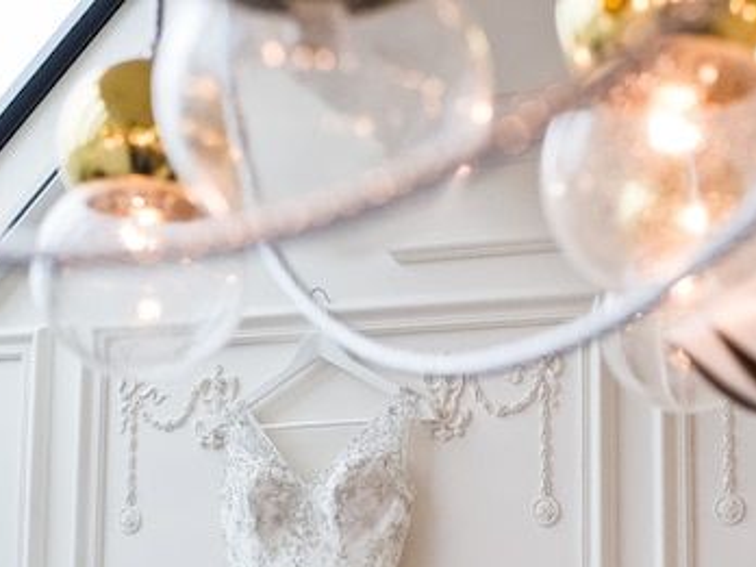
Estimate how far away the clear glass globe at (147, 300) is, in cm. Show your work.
Edge pixels: (28, 281), (241, 281)
Actual size ≈ 16.8 cm
Apparent size = 241 - 28 = 213 px
Focal length ≈ 1670 px
Distance = focal length · actual size / apparent size = 1670 · 16.8 / 213 = 131.7 cm
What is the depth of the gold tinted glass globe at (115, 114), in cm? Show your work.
Edge pixels: (121, 60), (121, 177)
Actual size ≈ 9.6 cm
Apparent size = 177 - 60 = 117 px
Distance = focal length · actual size / apparent size = 1670 · 9.6 / 117 = 137.0 cm
